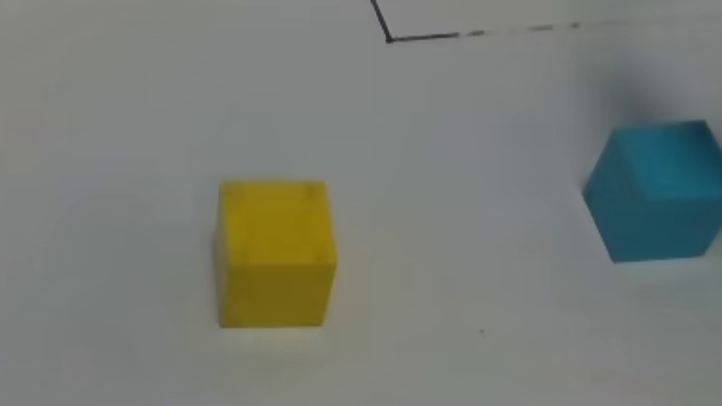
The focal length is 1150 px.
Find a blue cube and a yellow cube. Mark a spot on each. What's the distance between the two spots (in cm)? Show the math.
Blue cube: pixel (660, 194), depth ≈ 44.7 cm
Yellow cube: pixel (276, 251), depth ≈ 41.2 cm
Difference in the image plane ≈ 15.0 cm
Depth difference = 44.7 − 41.2 = 3.5 cm
Total distance = √(difference in the image plane² + depth difference²) = √(15.0² + 3.5²) = 15.4 cm
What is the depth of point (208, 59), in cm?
53.2
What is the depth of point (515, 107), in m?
0.527
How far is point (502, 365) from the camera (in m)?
0.440
